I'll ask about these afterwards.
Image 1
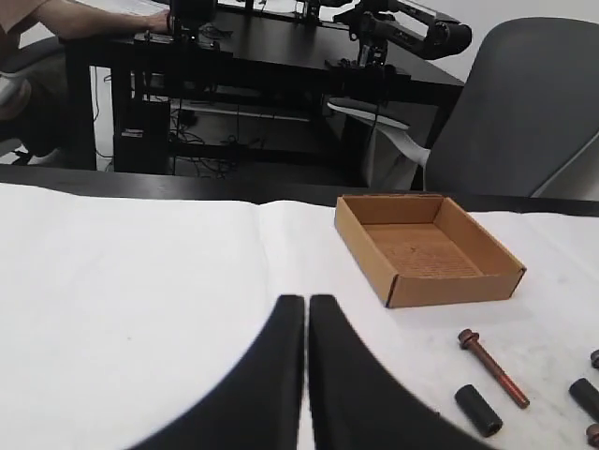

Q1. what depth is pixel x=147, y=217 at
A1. 20.1in

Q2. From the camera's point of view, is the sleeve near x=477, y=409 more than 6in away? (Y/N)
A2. Y

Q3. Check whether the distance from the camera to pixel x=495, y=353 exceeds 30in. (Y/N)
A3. N

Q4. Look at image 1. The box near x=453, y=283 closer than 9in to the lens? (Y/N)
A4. N

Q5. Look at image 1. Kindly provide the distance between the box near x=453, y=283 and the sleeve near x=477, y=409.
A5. 5.2in

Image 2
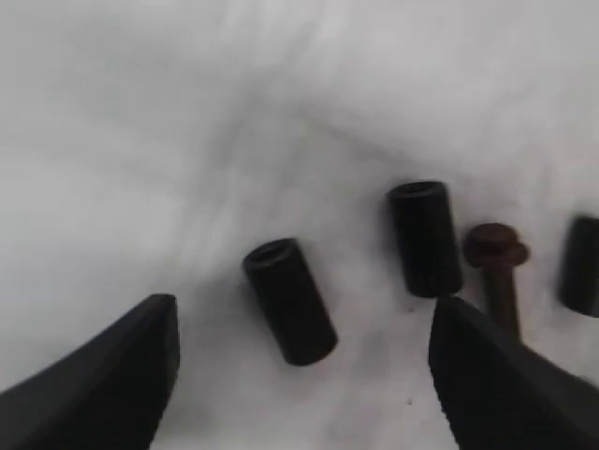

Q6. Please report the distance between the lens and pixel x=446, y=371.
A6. 4.3in

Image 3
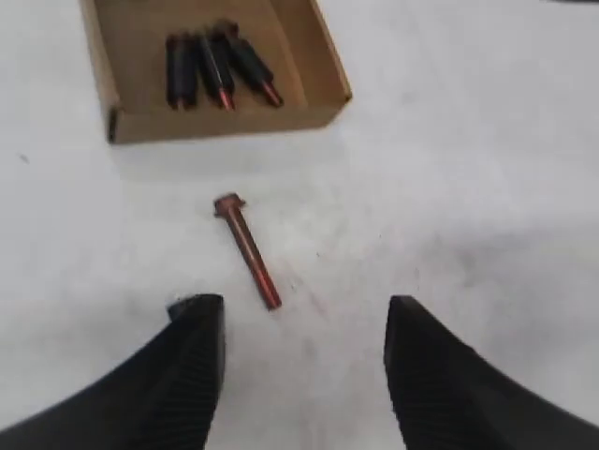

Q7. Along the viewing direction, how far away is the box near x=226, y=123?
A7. 11.6in

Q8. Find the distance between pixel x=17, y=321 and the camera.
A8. 8.7in

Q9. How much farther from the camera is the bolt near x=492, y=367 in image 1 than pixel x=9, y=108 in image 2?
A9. 10.6in

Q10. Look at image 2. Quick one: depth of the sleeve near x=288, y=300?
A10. 5.1in

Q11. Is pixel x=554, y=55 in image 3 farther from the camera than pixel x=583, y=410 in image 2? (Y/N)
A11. Y

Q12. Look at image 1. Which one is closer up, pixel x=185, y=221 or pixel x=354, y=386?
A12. pixel x=354, y=386

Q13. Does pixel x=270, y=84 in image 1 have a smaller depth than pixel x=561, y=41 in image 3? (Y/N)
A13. N

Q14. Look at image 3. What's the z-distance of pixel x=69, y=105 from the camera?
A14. 11.1in

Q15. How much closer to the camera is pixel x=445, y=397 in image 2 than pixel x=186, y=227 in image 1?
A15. 15.6in

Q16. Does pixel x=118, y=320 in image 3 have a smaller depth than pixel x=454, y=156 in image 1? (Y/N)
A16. Y

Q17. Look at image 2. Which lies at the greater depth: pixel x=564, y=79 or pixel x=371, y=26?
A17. pixel x=564, y=79

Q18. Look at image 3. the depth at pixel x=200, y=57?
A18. 12.6in

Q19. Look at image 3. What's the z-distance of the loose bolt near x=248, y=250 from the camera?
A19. 10.8in

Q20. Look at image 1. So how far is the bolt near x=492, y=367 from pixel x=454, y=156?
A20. 36.4in

